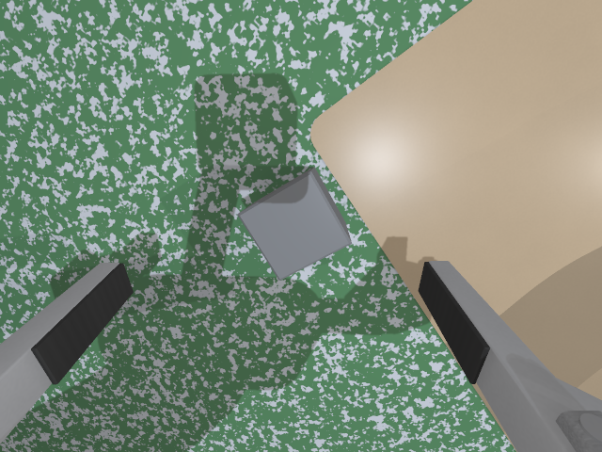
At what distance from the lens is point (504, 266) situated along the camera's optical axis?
0.120m

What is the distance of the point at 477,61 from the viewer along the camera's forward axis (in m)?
0.102

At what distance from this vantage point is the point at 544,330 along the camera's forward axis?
12.5 centimetres

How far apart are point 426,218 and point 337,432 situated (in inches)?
4.84

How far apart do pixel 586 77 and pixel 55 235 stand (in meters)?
0.231

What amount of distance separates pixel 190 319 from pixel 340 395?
0.280 ft

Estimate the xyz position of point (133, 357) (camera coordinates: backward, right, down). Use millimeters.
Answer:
(-149, -89, 70)

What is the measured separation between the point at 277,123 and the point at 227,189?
3.5cm

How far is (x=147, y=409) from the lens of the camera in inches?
6.18

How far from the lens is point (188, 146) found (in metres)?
0.119

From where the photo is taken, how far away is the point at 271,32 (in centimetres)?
10.6

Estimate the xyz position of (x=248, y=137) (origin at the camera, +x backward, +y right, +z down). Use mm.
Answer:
(-116, -22, -36)

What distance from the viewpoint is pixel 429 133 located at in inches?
4.30

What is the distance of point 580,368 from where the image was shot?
0.128 metres

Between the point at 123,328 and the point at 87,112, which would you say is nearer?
the point at 87,112

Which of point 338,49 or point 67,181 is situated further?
point 67,181
